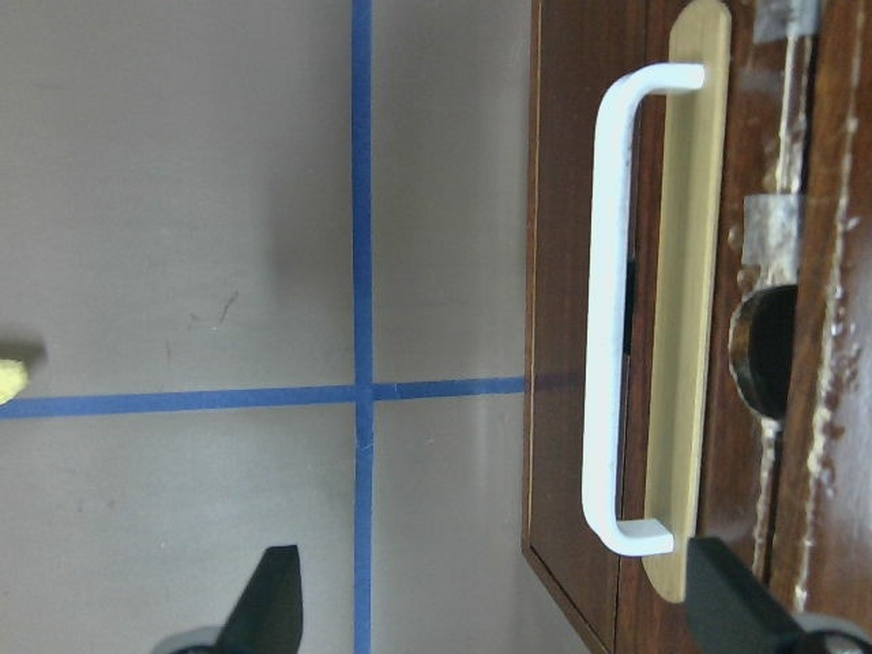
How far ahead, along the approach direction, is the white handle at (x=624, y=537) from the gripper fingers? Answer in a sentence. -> The gripper's remaining advance to be level with the white handle at (x=624, y=537) is 2.3 inches.
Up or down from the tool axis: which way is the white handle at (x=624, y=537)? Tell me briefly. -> The gripper should go down.
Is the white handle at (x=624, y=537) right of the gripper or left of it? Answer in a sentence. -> Measured against the claw, the white handle at (x=624, y=537) lies right.
